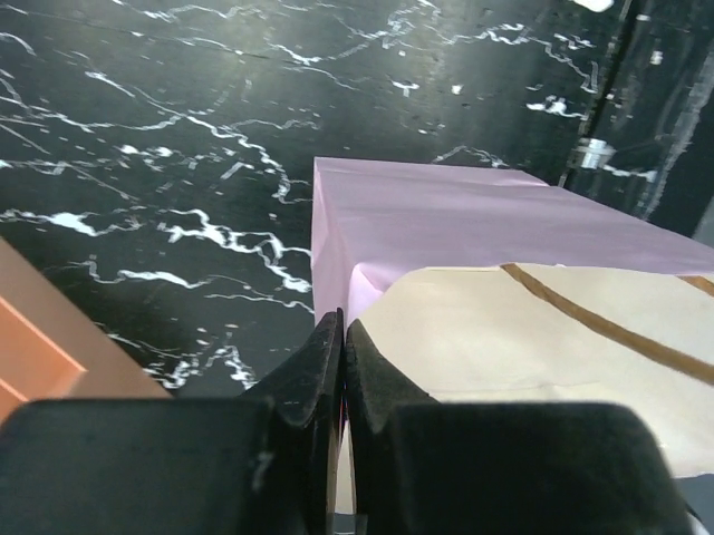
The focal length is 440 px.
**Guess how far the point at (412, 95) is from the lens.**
Approx. 29 centimeters.

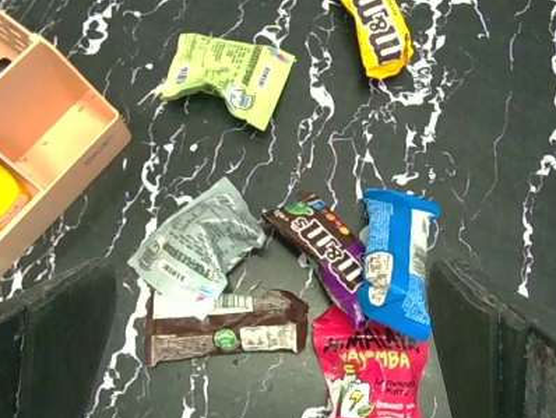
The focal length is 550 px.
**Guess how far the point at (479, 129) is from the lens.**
Approx. 48 centimeters.

